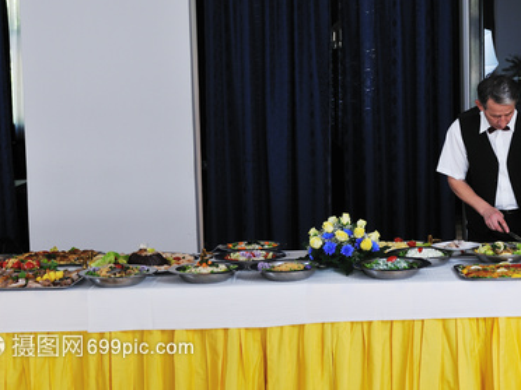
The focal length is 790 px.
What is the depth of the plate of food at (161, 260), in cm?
298.0
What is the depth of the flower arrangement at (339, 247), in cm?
285.4
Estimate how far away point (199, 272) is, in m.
2.678
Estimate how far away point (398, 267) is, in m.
2.699
